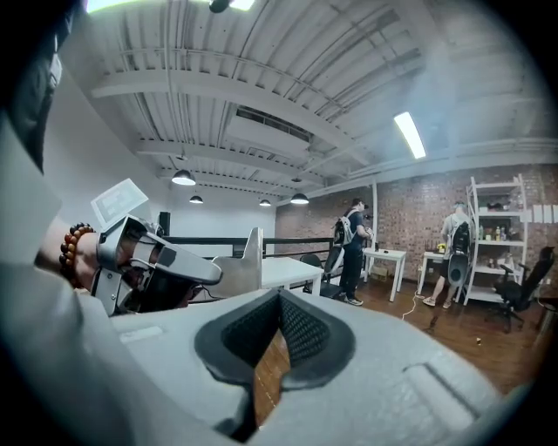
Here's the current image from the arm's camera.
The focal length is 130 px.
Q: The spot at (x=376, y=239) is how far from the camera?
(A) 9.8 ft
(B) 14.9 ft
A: A
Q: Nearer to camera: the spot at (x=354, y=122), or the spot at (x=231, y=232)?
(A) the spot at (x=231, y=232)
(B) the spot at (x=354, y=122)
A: B
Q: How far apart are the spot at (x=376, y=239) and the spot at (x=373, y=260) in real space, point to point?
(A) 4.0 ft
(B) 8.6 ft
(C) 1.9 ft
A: C
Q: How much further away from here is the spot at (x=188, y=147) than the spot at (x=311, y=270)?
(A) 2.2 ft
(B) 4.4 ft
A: B
